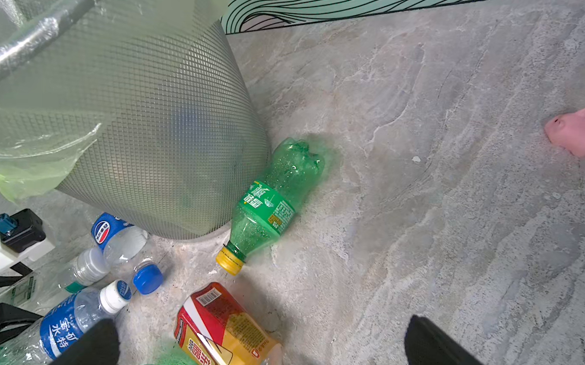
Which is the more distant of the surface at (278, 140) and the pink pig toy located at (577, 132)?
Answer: the surface at (278, 140)
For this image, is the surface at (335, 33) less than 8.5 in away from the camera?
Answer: no
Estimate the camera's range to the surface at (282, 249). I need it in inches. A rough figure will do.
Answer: 14 in
